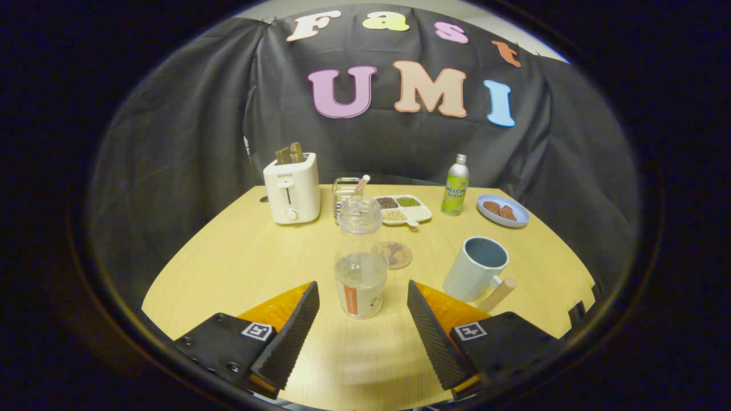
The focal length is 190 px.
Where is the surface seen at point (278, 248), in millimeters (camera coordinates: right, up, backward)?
(-197, -88, -362)

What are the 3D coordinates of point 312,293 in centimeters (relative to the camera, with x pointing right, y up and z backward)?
(-4.3, -6.8, -12.1)

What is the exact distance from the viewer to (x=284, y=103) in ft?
2.123

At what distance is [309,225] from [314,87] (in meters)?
0.709

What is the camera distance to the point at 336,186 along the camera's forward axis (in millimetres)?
474

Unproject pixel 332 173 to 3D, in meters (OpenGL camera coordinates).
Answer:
(-0.178, 0.210, -0.837)

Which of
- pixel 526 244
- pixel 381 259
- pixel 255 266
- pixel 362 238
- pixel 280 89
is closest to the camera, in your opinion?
pixel 362 238

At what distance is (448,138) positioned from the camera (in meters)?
0.751

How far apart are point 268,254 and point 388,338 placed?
29.5cm

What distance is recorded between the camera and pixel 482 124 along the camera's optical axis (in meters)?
0.701

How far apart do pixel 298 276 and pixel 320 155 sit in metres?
0.667

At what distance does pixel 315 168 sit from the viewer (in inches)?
17.81

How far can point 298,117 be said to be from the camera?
696 millimetres

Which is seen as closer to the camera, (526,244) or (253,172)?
(526,244)

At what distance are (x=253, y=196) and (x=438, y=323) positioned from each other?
0.747 meters

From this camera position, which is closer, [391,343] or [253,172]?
[391,343]

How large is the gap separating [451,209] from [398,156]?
1.386 feet

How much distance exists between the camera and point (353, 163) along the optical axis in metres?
0.818

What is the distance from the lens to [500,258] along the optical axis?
0.740 feet

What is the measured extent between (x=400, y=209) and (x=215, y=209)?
727 mm

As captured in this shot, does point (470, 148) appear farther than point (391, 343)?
Yes

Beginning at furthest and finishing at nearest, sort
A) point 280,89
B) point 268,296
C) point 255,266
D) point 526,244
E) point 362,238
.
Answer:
point 280,89, point 526,244, point 255,266, point 268,296, point 362,238

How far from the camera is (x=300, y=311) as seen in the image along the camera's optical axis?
0.307ft
